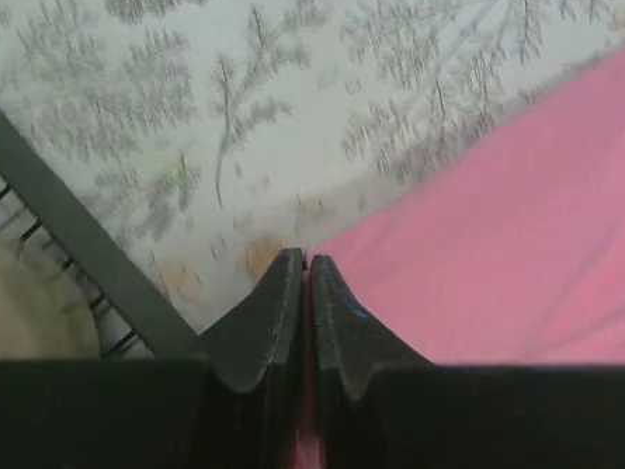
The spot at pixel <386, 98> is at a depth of 23 centimeters.
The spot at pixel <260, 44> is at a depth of 23 centimeters.
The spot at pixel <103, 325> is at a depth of 22 centimeters.
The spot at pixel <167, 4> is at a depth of 23 centimeters.
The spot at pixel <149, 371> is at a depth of 3 centimeters.
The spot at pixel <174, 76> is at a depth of 23 centimeters.
